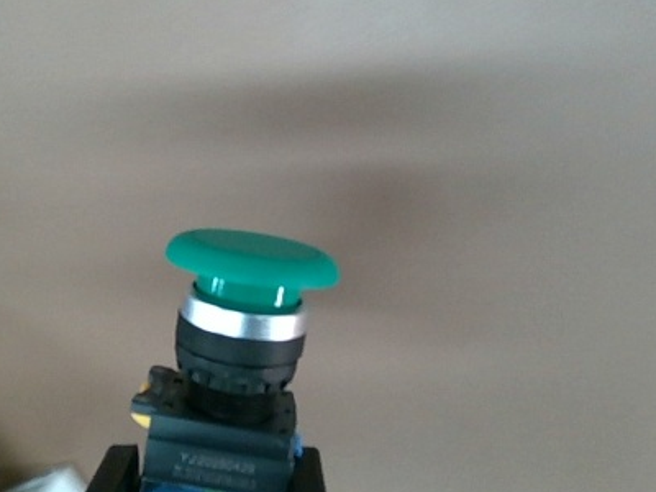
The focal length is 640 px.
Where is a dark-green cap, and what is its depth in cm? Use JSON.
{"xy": [251, 273], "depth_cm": 13.6}
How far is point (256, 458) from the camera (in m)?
0.136
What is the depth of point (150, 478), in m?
0.138
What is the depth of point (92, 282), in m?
0.391
